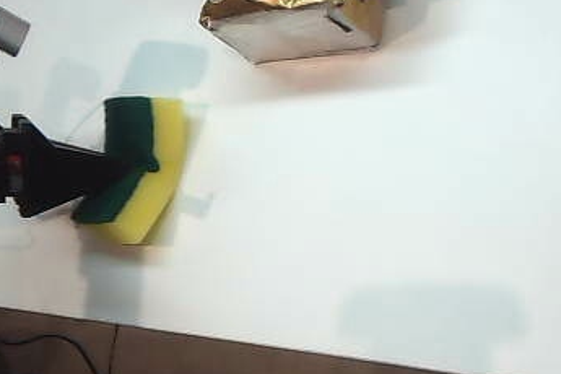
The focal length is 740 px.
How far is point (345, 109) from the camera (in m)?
0.429
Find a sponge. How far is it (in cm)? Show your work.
Location: (143, 126)
Edges: (114, 239), (155, 97)
Size in the image = sqrt((155 - 114)**2 + (239 - 97)**2) = 148 px
Physical size ~ 10.2 cm
Distance = focal length * physical size / size in the image = 740 * 10.2 / 148 = 51.0 cm
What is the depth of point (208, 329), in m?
0.464
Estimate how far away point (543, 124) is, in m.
0.354
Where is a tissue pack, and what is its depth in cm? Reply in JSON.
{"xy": [321, 20], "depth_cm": 40.1}
